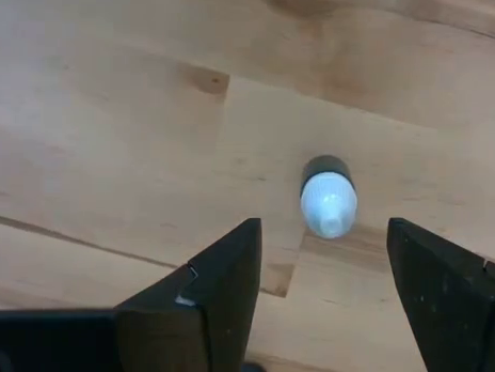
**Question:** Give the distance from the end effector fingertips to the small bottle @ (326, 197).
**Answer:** 1.3 centimetres

